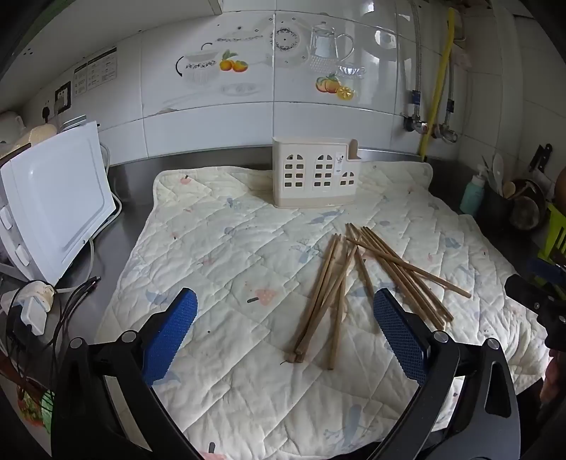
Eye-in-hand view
The camera is separated from the spot at (x=366, y=320) by 23.3 centimetres.
The front-to-back separation from the spot at (x=293, y=326) back to the spot at (x=369, y=264) is 8.7 centimetres.
Relative to the camera, the spot at (x=299, y=72) sits at a depth of 41.1 centimetres.
The spot at (x=336, y=221) sits 42.2 centimetres from the camera.
The distance from the camera to the spot at (x=366, y=236) comes out to 37.5 centimetres.
Measured from the camera, the spot at (x=260, y=281) is 28.5 centimetres away.
